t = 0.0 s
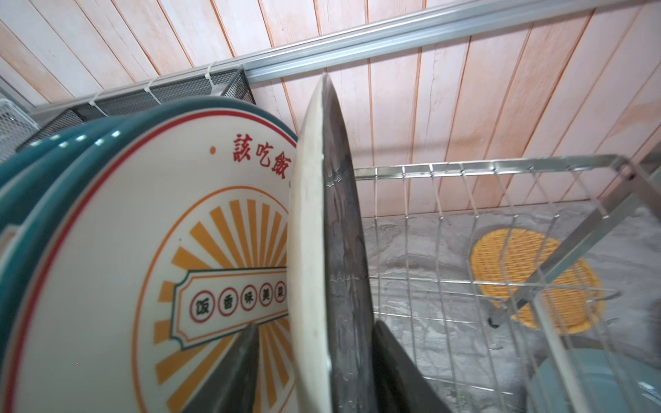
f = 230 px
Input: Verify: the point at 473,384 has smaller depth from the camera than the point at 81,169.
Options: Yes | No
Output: No
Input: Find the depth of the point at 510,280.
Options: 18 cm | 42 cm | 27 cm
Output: 42 cm
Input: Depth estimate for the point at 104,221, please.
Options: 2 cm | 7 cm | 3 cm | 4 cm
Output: 7 cm
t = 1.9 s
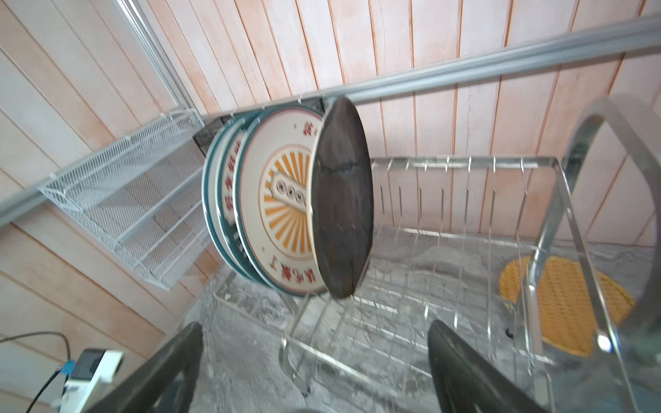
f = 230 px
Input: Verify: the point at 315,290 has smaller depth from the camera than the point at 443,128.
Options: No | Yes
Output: Yes
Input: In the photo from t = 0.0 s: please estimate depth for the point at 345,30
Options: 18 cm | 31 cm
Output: 31 cm
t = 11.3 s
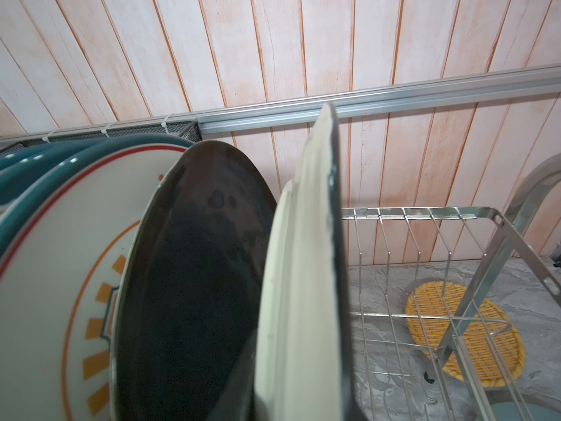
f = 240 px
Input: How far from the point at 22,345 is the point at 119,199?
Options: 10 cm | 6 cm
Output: 6 cm
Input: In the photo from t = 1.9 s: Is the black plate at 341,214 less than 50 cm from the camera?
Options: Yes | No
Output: Yes
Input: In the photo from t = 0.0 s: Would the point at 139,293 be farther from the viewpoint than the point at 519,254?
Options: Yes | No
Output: No
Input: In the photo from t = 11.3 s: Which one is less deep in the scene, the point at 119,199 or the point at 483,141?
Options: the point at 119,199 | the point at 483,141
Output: the point at 119,199
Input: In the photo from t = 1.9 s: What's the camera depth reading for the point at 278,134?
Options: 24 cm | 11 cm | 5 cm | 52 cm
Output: 24 cm
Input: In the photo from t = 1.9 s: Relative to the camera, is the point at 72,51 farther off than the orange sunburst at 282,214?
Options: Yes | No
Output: Yes
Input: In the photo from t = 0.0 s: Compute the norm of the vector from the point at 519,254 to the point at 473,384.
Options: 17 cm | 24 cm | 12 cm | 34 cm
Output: 24 cm
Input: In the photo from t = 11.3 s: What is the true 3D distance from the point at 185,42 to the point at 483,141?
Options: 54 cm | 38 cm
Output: 54 cm
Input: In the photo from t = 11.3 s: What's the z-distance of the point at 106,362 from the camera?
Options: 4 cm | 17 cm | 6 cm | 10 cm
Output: 10 cm
